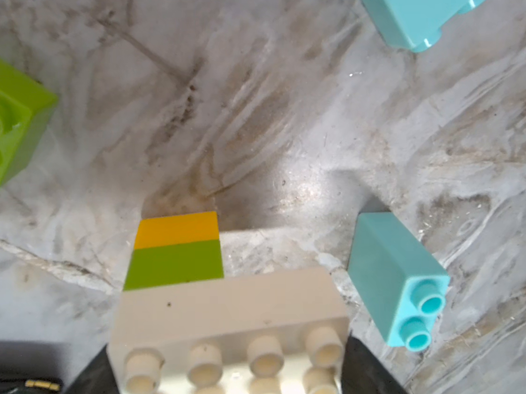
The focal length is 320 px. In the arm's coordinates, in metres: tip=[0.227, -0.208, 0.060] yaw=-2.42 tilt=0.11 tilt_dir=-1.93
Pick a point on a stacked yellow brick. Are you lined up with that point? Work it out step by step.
Stacked yellow brick: at (177, 229)
Going straight down, the gripper lands at: (234, 354)
Offset right in the image ≈ -0.018 m
Offset up in the image ≈ 0.019 m
Image right, in the arm's axes = (cos(yaw), sin(yaw)) = (cos(-2.42), sin(-2.42)) = (-0.751, -0.661)
Image up, in the arm's axes = (-sin(yaw), cos(yaw)) = (0.661, -0.751)
Move = offset right × image right + offset up × image up = -0.018 × (-0.751, -0.661) + 0.019 × (0.661, -0.751) = (0.026, -0.002) m
Target = tip + move = (0.227, -0.208) + (0.026, -0.002) = (0.253, -0.210) m
Distance to move = √(0.026² + (-0.002)²) = 0.026 m
Lined up (within 0.02 m)? 0.026 ≥ 0.02, so no
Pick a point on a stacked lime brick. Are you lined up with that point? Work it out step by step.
Stacked lime brick: at (173, 264)
Going straight down, the gripper lands at: (234, 354)
Offset right in the image ≈ -0.019 m
Offset up in the image ≈ 0.018 m
Image right, in the arm's axes = (cos(yaw), sin(yaw)) = (cos(-2.42), sin(-2.42)) = (-0.751, -0.661)
Image up, in the arm's axes = (-sin(yaw), cos(yaw)) = (0.661, -0.751)
Move = offset right × image right + offset up × image up = -0.019 × (-0.751, -0.661) + 0.018 × (0.661, -0.751) = (0.026, -0.001) m
Target = tip + move = (0.227, -0.208) + (0.026, -0.001) = (0.253, -0.209) m
Distance to move = √(0.026² + (-0.001)²) = 0.026 m
Lined up (within 0.02 m)? 0.026 ≥ 0.02, so no
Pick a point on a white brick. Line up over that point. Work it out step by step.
White brick: at (228, 312)
Going straight down, the gripper lands at: (234, 354)
Offset right in the image ≈ -0.003 m
Offset up in the image ≈ 0.018 m
Image right, in the arm's axes = (cos(yaw), sin(yaw)) = (cos(-2.42), sin(-2.42)) = (-0.751, -0.661)
Image up, in the arm's axes = (-sin(yaw), cos(yaw)) = (0.661, -0.751)
Move = offset right × image right + offset up × image up = -0.003 × (-0.751, -0.661) + 0.018 × (0.661, -0.751) = (0.014, -0.012) m
Target = tip + move = (0.227, -0.208) + (0.014, -0.012) = (0.241, -0.220) m
Distance to move = √(0.014² + (-0.012)²) = 0.018 m
Already lined up (within 0.02 m)? 0.018 < 0.02, so yes
